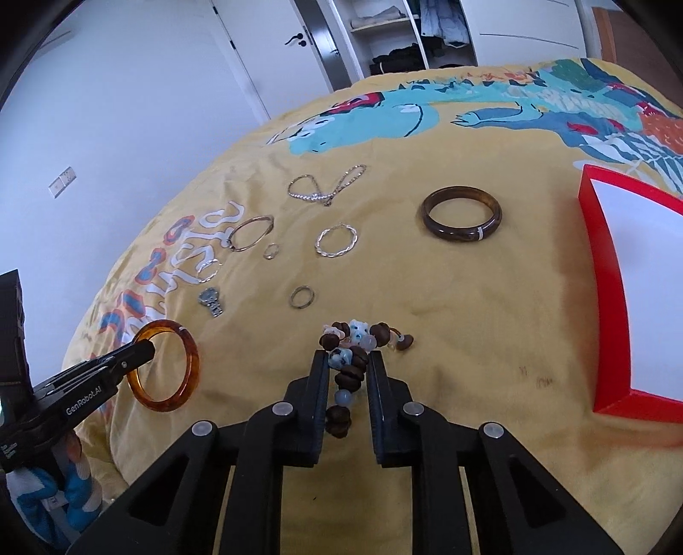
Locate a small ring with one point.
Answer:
(302, 297)

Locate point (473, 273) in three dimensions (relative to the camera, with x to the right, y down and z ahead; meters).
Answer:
(0.088, -0.012, 0.169)

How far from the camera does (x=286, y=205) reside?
1.057 ft

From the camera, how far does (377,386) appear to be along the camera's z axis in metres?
0.093

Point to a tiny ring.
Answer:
[270, 251]

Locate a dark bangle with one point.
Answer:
(461, 220)

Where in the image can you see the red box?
[598, 273]

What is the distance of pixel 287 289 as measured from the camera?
8.71 inches

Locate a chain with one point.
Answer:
(315, 197)

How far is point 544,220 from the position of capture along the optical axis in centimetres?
17.2

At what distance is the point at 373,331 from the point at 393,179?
20.9cm

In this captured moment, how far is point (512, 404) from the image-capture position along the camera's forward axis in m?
0.108

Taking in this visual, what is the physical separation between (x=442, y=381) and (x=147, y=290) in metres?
0.386

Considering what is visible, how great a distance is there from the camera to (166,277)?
1.017 ft

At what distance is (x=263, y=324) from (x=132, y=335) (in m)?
0.211

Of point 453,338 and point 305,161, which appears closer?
point 453,338

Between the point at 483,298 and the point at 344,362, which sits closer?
the point at 344,362

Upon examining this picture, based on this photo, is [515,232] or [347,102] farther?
[347,102]

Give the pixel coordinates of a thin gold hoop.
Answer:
(251,233)

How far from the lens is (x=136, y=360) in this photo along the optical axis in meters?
0.155

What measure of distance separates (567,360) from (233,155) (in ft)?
2.892

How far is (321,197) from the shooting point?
0.302 m

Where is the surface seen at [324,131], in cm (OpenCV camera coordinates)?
(-5.1, -35.2, 50.2)
